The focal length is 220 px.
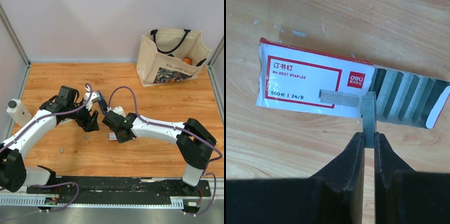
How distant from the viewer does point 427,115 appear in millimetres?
161

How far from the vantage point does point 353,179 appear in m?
0.07

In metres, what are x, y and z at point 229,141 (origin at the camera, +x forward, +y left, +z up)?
(0.191, 0.086, -0.023)

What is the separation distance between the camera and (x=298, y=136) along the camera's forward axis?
0.614ft

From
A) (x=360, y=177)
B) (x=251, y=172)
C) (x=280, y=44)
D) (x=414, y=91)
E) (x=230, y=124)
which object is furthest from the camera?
(x=251, y=172)

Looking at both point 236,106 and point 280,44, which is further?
point 236,106

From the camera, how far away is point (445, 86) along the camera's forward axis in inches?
6.07

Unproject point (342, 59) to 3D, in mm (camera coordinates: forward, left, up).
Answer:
(140, -4, 33)

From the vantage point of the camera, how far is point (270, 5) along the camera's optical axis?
0.474 ft

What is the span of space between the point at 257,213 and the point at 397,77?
140mm

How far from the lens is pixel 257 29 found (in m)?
0.15

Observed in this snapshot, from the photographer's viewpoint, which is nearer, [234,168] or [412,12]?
[412,12]

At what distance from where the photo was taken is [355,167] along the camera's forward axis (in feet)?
0.29

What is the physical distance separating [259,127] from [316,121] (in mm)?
45

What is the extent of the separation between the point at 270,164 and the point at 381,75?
0.12m

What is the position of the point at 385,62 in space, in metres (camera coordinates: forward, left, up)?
(0.157, -0.034, 0.035)

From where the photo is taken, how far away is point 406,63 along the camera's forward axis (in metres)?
0.16

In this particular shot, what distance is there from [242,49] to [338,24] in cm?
6.6

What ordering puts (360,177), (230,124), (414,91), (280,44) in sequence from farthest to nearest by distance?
1. (230,124)
2. (414,91)
3. (280,44)
4. (360,177)

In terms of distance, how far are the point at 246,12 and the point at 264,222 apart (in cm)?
14.6

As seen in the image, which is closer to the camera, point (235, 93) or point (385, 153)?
point (385, 153)

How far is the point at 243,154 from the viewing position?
0.20 m

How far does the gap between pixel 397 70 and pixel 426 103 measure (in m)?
0.03
